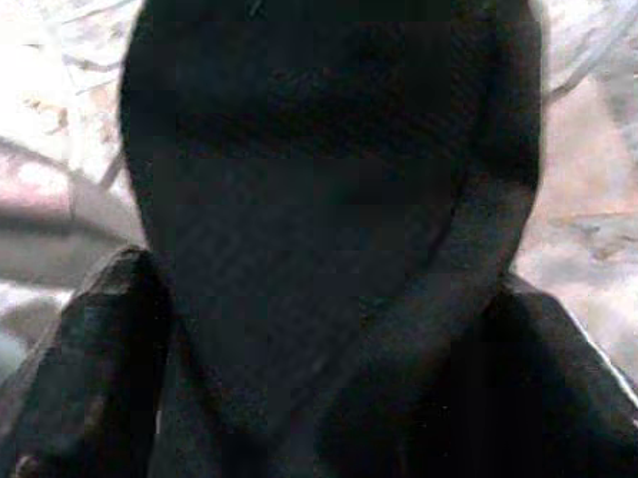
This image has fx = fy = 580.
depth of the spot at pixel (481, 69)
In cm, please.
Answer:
7.6 centimeters
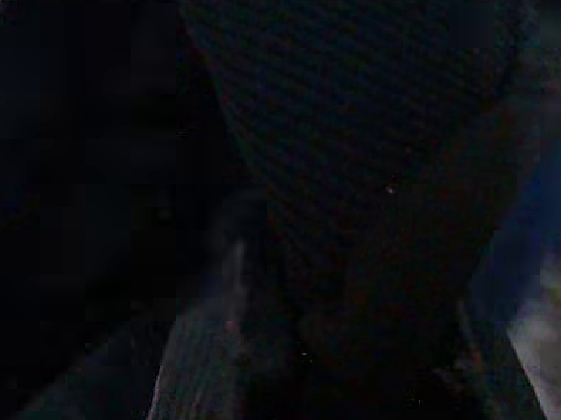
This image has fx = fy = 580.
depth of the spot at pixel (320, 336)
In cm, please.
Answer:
6.4 centimeters
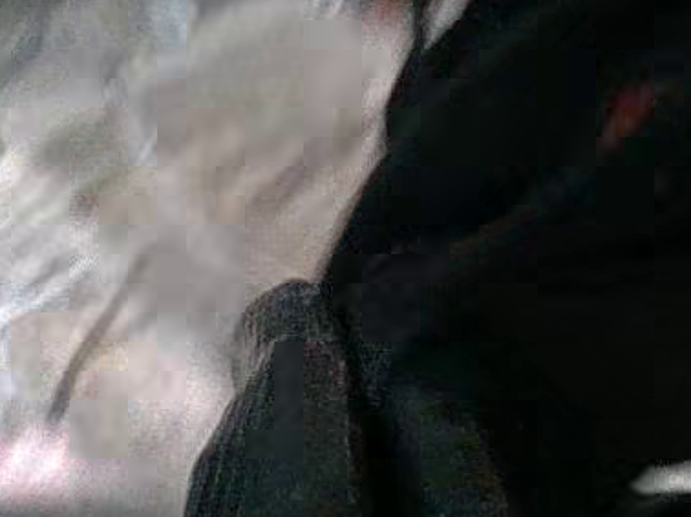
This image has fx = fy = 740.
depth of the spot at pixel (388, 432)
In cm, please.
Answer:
6.7 centimeters
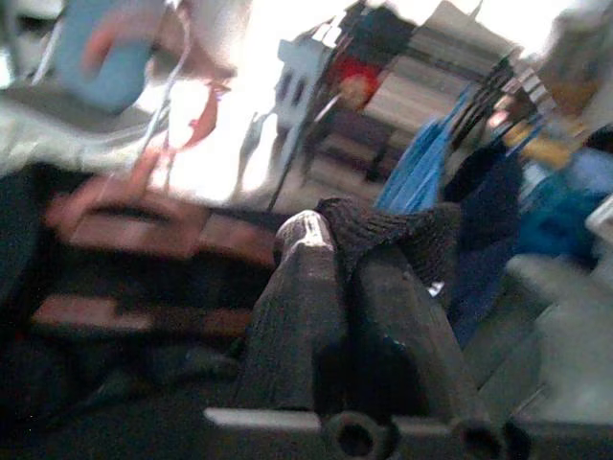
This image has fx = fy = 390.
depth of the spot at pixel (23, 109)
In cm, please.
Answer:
96.5 centimeters
